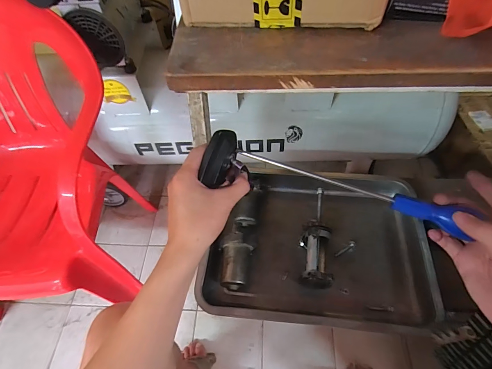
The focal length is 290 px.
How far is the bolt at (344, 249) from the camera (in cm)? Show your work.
Endpoints: (336, 257), (355, 241)
Actual span ≈ 4.7 cm
Span in pixels = √((355 − 336)² + (257 − 241)²) = 25 px
Depth = focal length × actual span ÷ span in pixels = 290 × 4.7 ÷ 25 = 54.5 cm
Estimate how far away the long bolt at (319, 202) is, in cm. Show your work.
Endpoints: (320, 187), (320, 221)
Actual span ≈ 6.8 cm
Span in pixels = 221 − 187 = 34 px
Depth = focal length × actual span ÷ span in pixels = 290 × 6.8 ÷ 34 = 58.0 cm
